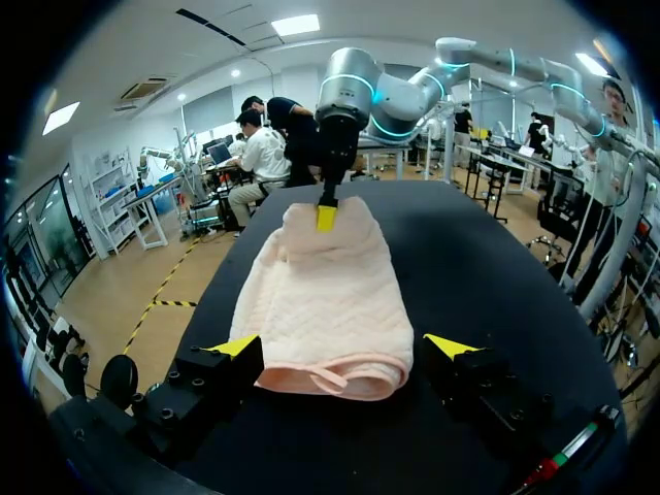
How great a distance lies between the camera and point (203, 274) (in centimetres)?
155.6

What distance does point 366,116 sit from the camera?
0.299 m

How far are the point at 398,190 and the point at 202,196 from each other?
2.366m

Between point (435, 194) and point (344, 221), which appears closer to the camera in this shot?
point (344, 221)

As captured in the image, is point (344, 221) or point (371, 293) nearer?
point (371, 293)

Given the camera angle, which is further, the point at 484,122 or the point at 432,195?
the point at 484,122

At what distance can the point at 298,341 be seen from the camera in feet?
0.747

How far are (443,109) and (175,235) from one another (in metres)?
3.452

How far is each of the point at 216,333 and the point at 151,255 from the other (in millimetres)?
2623

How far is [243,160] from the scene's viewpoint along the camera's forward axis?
1.629 metres

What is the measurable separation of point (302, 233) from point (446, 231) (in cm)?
31.5

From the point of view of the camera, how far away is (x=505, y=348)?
206mm

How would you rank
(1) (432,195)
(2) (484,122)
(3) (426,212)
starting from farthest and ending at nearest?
(2) (484,122), (1) (432,195), (3) (426,212)

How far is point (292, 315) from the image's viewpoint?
0.269 metres

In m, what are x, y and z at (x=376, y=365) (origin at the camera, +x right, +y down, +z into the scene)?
(0.034, 0.098, 0.175)

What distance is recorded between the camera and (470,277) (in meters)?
0.322

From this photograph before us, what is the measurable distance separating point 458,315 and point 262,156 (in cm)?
181.2

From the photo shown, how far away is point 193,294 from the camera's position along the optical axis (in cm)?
136.6

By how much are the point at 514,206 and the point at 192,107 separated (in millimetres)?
6049

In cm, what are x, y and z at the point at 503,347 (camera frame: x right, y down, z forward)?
(21.6, 12.0, 20.8)

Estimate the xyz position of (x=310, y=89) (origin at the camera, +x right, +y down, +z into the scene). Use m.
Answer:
(-0.504, -2.977, 3.053)

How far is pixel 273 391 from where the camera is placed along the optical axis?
0.654 ft

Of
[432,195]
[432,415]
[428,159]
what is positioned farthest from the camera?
[428,159]
